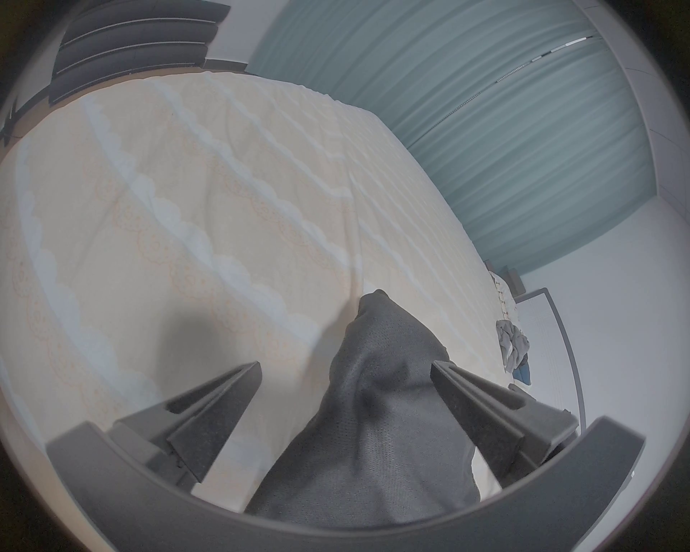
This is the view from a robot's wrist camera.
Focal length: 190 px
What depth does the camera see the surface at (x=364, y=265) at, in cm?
18.4 centimetres
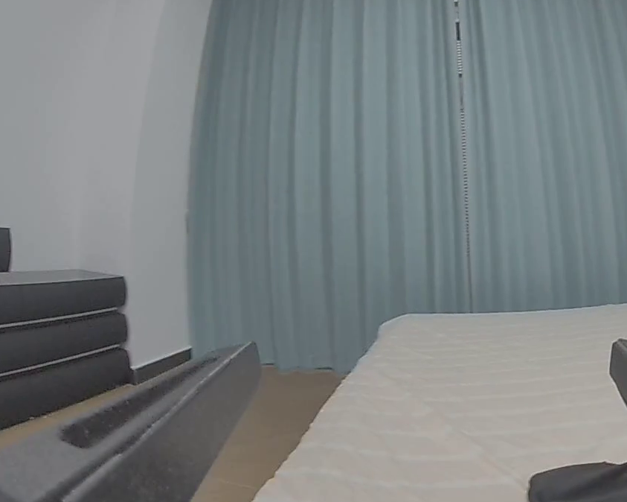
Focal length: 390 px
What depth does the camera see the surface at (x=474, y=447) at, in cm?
58.4 centimetres
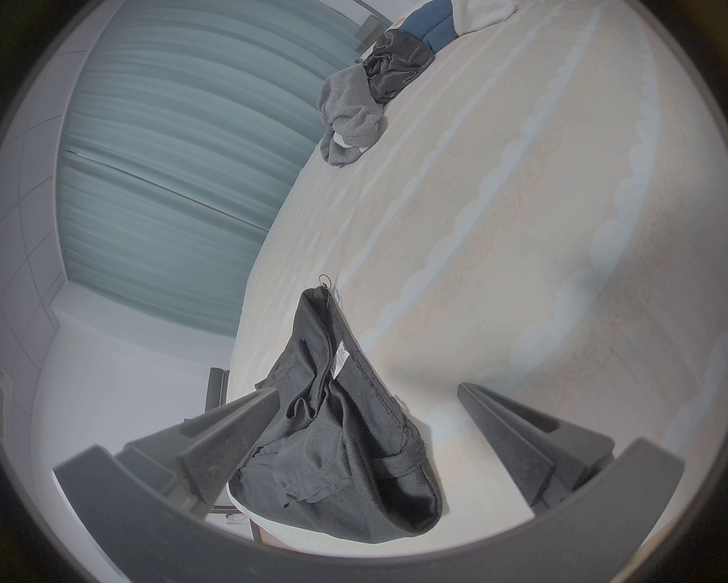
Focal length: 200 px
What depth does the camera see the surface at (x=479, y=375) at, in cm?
8.0 centimetres
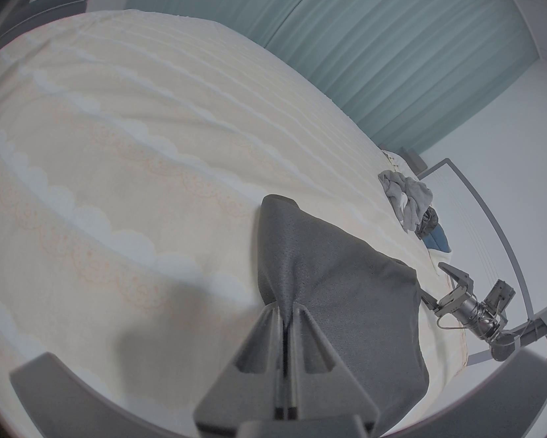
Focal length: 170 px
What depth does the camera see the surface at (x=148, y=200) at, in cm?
9.4 centimetres
